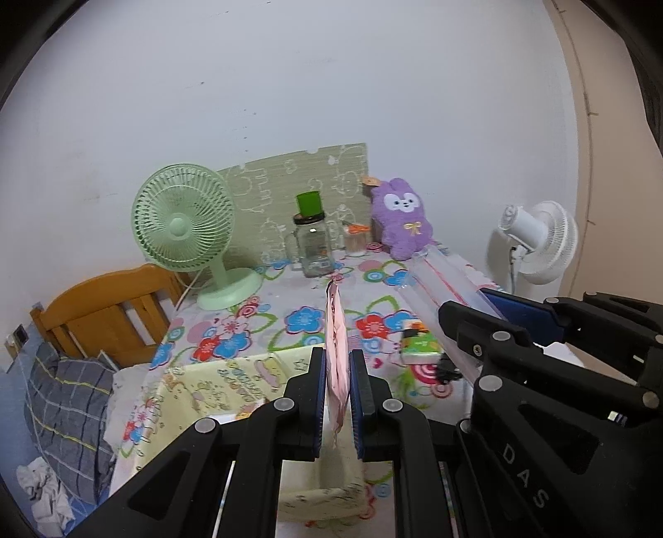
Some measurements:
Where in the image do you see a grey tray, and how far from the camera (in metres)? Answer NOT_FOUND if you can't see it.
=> NOT_FOUND
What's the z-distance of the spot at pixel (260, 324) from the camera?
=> 0.450 m
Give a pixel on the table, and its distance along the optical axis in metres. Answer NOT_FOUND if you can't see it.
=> (290, 306), 0.484 m
